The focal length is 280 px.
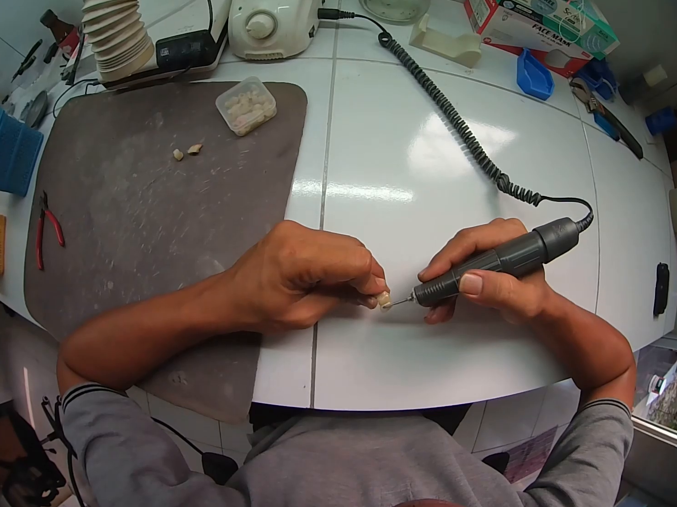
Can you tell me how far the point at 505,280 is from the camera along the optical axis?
0.548 ft

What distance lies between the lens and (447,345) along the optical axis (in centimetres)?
25.9

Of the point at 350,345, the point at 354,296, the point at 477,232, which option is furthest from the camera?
the point at 350,345

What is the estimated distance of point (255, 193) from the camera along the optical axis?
266mm

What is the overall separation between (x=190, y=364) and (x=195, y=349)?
20mm

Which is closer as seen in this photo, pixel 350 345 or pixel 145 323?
pixel 145 323

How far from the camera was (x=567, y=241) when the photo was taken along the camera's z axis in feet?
0.523

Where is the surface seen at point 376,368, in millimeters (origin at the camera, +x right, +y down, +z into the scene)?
(38, 115, 263)

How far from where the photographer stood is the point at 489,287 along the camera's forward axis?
0.562 ft

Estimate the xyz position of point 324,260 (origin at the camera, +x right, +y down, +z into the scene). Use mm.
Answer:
(-9, 4, 179)

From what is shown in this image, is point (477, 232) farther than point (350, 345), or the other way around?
point (350, 345)

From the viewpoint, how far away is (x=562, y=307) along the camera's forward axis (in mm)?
209

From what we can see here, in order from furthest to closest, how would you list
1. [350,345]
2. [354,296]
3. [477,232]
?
[350,345], [354,296], [477,232]

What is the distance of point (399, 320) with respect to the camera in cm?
26.4

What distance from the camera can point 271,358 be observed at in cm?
26.6

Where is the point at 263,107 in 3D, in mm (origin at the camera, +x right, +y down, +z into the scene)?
(-80, -154, 262)

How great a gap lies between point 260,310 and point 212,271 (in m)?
0.105

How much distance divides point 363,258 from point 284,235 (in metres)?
0.056

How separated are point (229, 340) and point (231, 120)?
231mm

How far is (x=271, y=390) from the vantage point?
0.866 ft

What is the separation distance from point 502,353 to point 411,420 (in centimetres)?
19.7

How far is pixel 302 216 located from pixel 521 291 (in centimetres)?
20.4

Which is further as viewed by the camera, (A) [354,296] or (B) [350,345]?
(B) [350,345]
